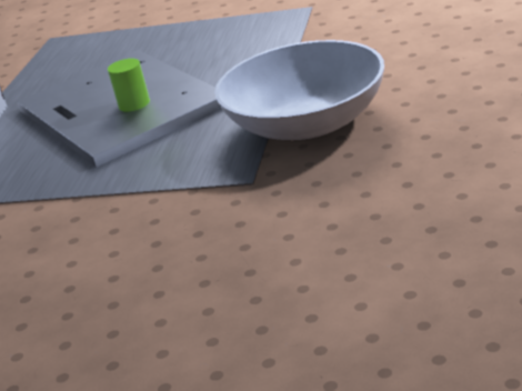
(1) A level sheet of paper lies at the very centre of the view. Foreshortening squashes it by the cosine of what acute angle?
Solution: About 59 degrees.
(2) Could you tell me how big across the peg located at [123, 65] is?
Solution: About 2.9cm.
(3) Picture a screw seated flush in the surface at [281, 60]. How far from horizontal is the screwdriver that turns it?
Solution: About 23 degrees.
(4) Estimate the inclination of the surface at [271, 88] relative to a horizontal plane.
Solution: About 43 degrees.
